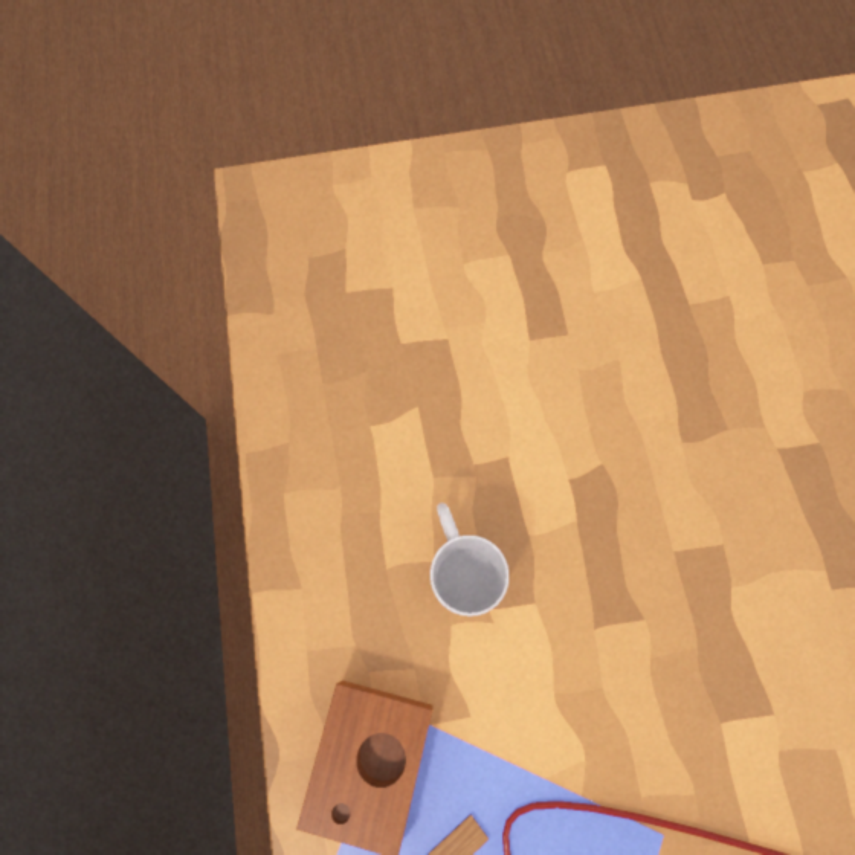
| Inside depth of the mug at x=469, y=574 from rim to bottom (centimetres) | 6.0 centimetres |
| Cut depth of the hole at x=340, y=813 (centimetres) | 1.1 centimetres |
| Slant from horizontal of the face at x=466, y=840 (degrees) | 0° |
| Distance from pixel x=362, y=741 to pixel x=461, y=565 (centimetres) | 18.7 centimetres |
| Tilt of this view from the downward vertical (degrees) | 17° |
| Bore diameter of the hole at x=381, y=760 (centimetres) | 4.5 centimetres |
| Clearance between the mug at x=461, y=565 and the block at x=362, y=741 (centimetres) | 8.8 centimetres |
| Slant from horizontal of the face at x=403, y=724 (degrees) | 0° |
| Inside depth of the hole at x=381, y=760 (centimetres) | 2.9 centimetres |
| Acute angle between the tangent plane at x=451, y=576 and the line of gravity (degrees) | 90° |
